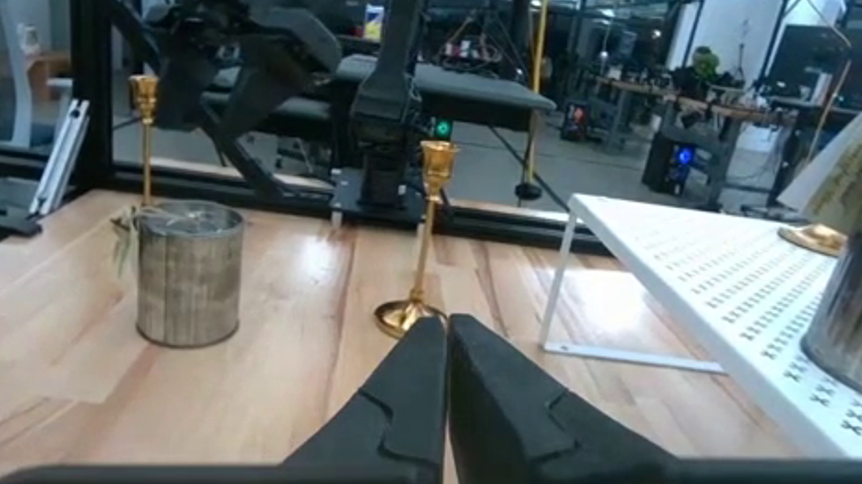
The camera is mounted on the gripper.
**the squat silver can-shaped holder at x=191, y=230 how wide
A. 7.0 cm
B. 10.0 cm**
A

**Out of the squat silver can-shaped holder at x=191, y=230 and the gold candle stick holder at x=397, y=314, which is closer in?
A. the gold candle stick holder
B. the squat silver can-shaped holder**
B

